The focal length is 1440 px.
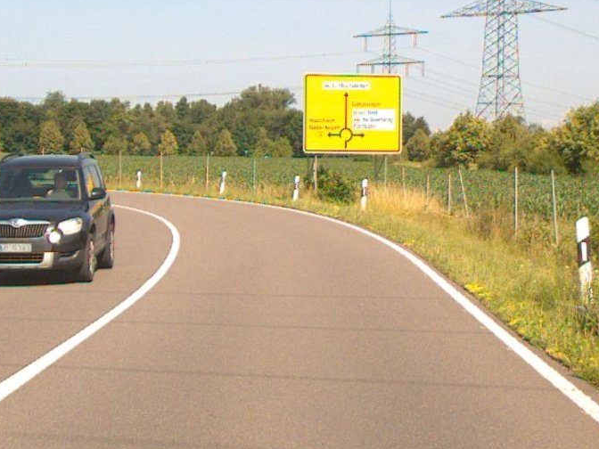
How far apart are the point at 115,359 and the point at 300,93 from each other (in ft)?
125

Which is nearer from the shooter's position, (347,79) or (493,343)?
(493,343)

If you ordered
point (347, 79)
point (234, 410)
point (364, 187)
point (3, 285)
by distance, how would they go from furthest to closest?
1. point (347, 79)
2. point (364, 187)
3. point (3, 285)
4. point (234, 410)

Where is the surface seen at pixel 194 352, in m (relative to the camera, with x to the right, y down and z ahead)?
(-0.86, 1.00, 11.80)

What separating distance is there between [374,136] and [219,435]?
138ft

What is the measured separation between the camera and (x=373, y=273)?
19.6m

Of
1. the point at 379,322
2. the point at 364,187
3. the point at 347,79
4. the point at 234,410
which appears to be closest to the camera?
the point at 234,410

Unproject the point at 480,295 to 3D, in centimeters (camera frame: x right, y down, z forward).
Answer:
(206, 77, 1657)

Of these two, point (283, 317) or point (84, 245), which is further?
point (84, 245)

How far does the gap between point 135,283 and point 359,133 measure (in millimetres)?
32073

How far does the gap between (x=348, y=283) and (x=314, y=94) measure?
31.7 meters

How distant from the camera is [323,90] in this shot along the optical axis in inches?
1951

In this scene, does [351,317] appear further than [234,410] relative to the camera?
Yes

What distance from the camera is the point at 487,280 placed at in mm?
17626

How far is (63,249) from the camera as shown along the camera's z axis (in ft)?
63.1

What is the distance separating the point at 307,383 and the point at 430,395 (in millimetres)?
938

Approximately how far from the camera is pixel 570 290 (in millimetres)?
14722

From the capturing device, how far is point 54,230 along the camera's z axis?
19.3 metres

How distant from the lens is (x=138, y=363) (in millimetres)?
11061

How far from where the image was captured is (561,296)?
14.4 metres

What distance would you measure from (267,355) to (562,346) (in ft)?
7.89

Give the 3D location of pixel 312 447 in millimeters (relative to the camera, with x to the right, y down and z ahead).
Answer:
(68, 1153, 7849)

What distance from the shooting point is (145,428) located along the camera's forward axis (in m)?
8.31
